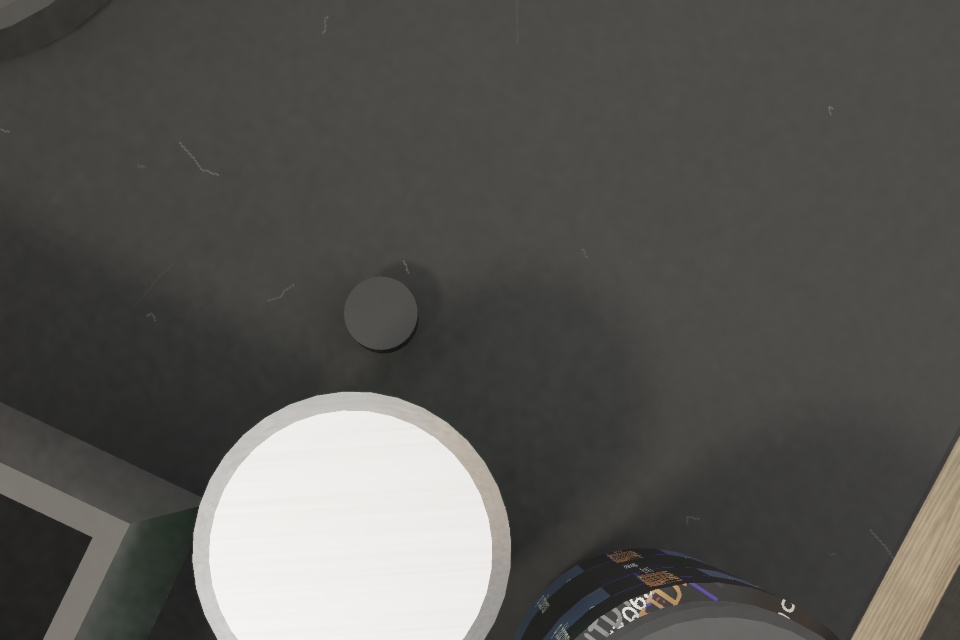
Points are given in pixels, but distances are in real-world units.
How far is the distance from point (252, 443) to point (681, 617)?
0.094 meters

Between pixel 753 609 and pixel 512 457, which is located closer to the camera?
pixel 753 609

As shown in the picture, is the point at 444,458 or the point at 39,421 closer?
the point at 444,458

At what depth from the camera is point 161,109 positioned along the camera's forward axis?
0.466 meters

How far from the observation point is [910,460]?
18.24 inches

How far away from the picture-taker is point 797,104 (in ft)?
1.542

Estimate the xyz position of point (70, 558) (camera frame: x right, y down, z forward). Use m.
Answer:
(-0.113, 0.066, 0.454)

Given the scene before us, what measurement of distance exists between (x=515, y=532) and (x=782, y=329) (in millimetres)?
95

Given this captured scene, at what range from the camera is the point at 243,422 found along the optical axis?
460mm

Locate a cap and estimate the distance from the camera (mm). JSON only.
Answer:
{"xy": [381, 315], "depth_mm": 444}

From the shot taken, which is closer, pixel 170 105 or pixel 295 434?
pixel 295 434

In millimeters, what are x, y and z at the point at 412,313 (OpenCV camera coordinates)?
(-18, -2, 444)

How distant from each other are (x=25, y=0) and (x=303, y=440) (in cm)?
16.7

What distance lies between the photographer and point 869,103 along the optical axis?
471mm

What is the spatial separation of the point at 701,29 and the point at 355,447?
193 mm

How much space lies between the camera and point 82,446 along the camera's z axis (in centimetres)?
44.5

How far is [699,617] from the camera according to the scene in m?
0.323

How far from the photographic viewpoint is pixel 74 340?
46.1 cm
